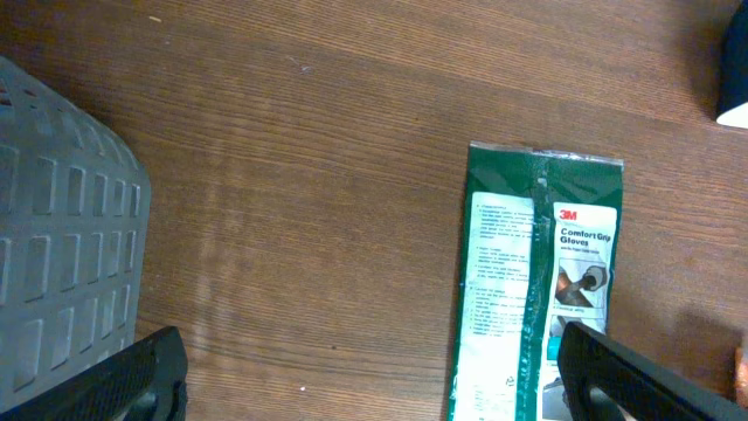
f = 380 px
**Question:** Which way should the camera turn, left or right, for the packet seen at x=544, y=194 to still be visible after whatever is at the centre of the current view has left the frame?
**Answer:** right

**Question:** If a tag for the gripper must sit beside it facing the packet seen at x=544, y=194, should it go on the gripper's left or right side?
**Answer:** right

